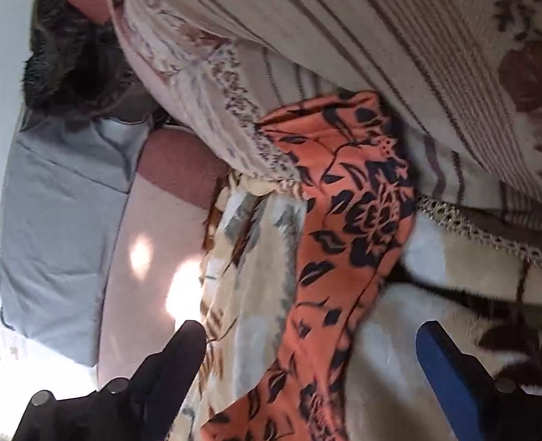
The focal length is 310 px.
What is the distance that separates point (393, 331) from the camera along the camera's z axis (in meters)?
0.137

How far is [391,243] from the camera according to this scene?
0.157 meters

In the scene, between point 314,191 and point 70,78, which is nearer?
point 314,191

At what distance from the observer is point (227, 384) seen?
1.144 feet

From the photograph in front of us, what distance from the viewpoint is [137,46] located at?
14.65 inches

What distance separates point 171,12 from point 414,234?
24.7cm

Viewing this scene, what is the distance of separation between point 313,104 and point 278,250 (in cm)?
19.6

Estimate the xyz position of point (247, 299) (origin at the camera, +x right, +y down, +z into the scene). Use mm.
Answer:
(-28, 92, 352)

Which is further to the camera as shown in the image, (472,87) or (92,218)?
(92,218)

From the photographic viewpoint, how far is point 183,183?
0.502 meters

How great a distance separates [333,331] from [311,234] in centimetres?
7.2

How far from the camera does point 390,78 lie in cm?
10.8

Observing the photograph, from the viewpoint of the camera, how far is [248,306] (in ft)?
1.133

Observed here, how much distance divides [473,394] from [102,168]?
0.675 metres

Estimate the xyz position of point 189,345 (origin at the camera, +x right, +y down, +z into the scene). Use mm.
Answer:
(-29, 42, 96)

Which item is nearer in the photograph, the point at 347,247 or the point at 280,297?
the point at 347,247

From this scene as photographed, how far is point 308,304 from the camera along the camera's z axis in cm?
17.0
